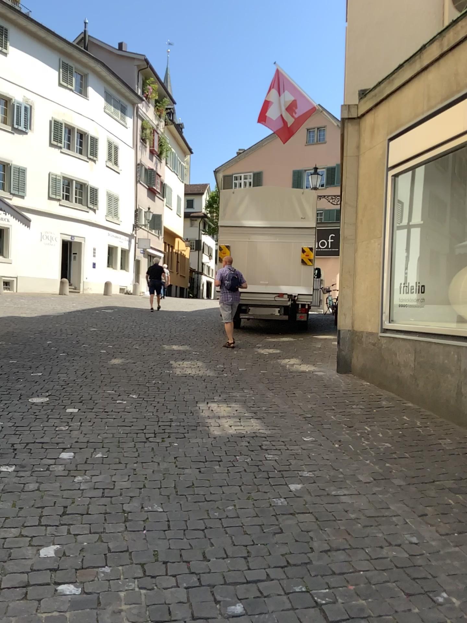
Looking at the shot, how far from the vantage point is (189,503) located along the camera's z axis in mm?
3113

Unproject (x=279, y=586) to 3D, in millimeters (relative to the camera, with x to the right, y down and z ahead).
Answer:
(205, 1253, 2344)

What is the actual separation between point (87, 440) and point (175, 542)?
1.68 metres

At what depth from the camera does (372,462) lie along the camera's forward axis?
392 centimetres

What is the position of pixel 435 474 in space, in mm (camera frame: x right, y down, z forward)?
(1441, 1182, 3713)

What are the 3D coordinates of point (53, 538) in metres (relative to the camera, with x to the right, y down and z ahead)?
(-0.92, 1.16, 2.63)

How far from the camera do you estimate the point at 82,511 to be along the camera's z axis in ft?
9.66

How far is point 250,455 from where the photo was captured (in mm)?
3973

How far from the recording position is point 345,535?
2.85 m

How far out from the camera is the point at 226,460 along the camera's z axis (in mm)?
3850

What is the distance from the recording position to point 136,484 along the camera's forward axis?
3.34m

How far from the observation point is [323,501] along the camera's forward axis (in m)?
3.25

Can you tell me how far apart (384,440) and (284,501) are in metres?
1.53

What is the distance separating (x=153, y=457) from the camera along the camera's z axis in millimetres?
3816

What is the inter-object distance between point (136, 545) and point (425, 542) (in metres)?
1.55
